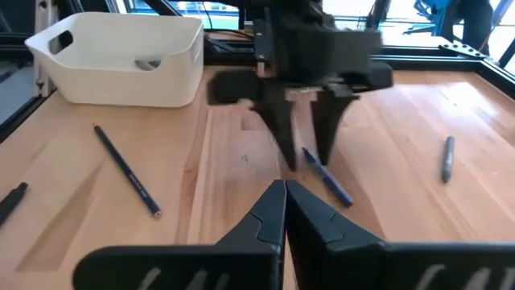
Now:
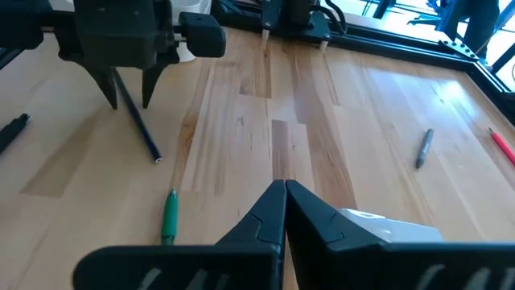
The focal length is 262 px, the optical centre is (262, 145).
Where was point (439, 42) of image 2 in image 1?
[439, 46]
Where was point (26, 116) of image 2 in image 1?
[24, 185]
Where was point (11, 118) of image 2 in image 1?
[10, 189]
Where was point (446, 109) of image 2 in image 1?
[462, 113]
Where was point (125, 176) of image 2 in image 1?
[126, 236]
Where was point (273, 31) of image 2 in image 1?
[269, 62]
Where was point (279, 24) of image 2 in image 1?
[274, 55]
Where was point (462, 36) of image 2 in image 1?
[460, 38]
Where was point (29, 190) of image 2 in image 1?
[24, 266]
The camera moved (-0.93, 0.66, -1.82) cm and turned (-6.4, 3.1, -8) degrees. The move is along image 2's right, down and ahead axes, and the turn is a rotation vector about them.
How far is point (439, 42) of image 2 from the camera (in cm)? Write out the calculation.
Same point in image 1: (439, 46)
Lens distortion: small
Corrected for the turn = (439, 46) rotated by (6.4, -3.1, 8) degrees = (440, 41)
Disparity in x = 440 − 439 = 1 px, too small to triangulate
Depth ≈ 55.0 cm
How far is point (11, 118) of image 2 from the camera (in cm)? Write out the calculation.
Same point in image 1: (10, 189)
Lens distortion: small
Corrected for the turn = (10, 189) rotated by (6.4, -3.1, 8) degrees = (-19, 123)
Disparity in x = -19 − 11 = -30 px
Pixels from centre = -19 − 262 = -281 px
Depth = (focal length × move right − pixels from centre × move ahead) / disparity = (262 × (-0.93) − (-281) × (-1.82)) / (-30) = (-243.66 − 511.42) / (-30) = -755.08 / (-30) = 25.2 cm
